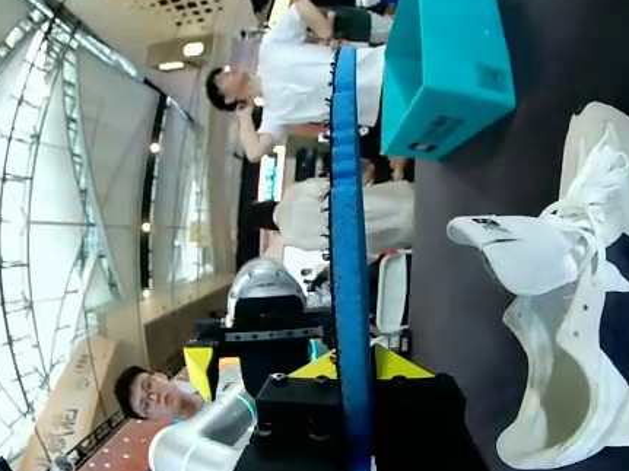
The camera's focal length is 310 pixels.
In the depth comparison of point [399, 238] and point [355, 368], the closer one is point [355, 368].
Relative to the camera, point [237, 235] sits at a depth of 709 centimetres.
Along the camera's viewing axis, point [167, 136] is 589 centimetres out.
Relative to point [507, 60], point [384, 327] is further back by 113 centimetres.
